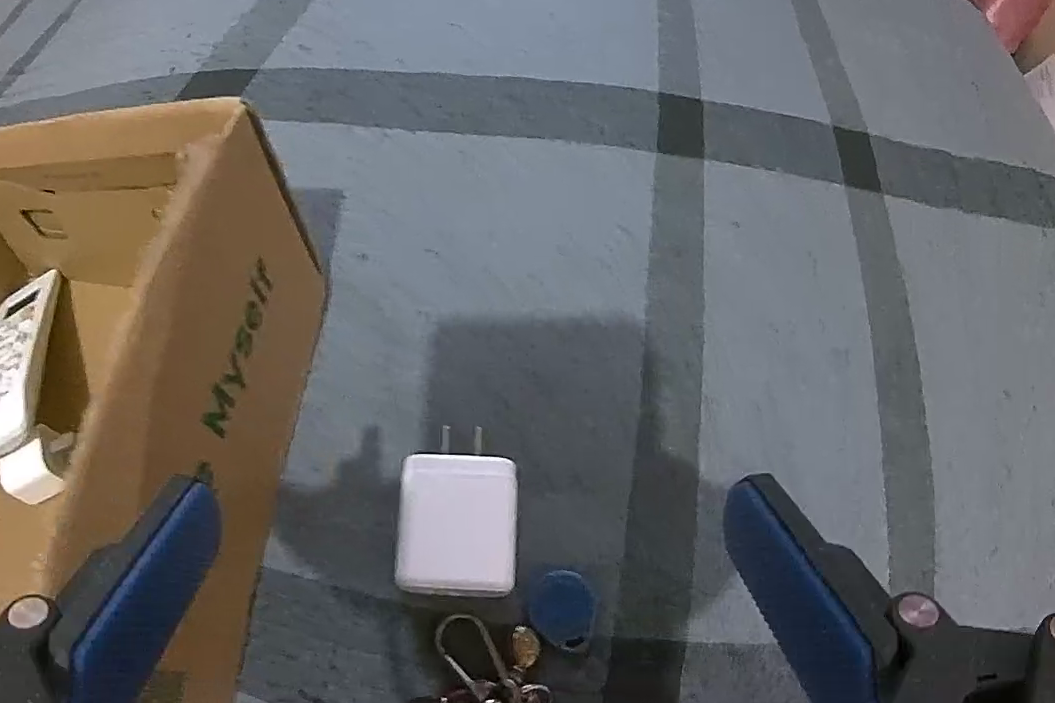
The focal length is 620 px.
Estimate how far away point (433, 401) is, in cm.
25.5
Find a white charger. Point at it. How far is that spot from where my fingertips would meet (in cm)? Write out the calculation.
Where the fingertips would meet: pixel (481, 473), depth ≈ 12.9 cm
White charger: pixel (456, 500), depth ≈ 21.4 cm
Ahead = object depth - fingertip depth = 21.4 - 12.9 = 8.5 cm
Right of the fingertips ≈ -0.8 cm
Down from the fingertips ≈ 3.4 cm
Distance = √(ahead² + right² + down²) = √(8.5² + (-0.8)² + 3.4²) = 9.2 cm
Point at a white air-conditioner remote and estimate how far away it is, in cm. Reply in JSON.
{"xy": [0, 396], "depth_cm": 21.3}
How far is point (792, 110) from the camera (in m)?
0.341
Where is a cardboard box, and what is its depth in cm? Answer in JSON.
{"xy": [178, 319], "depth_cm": 16.3}
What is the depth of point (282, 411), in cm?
23.7
